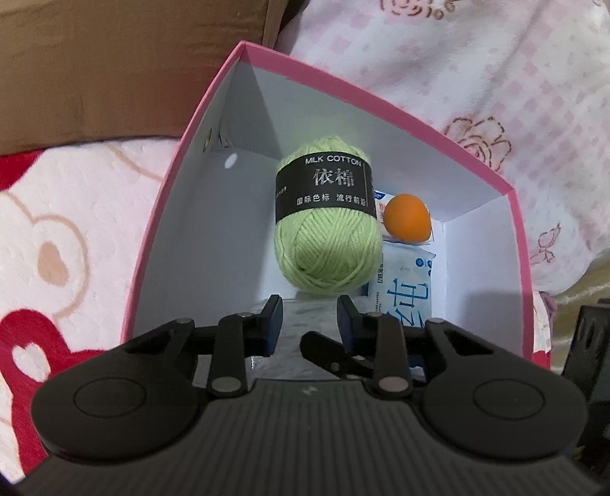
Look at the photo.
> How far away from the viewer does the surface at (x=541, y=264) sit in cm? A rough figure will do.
Maybe 32 cm.
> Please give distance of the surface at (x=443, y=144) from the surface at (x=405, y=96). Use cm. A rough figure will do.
roughly 5 cm
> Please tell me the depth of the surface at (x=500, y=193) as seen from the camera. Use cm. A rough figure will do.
25 cm.
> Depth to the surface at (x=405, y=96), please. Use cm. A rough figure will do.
21 cm.
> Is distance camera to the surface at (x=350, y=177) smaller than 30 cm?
Yes.
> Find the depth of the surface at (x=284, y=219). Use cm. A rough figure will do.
19 cm.
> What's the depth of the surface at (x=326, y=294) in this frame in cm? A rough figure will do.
Looks like 21 cm.
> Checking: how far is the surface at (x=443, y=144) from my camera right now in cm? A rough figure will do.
It's 20 cm away.
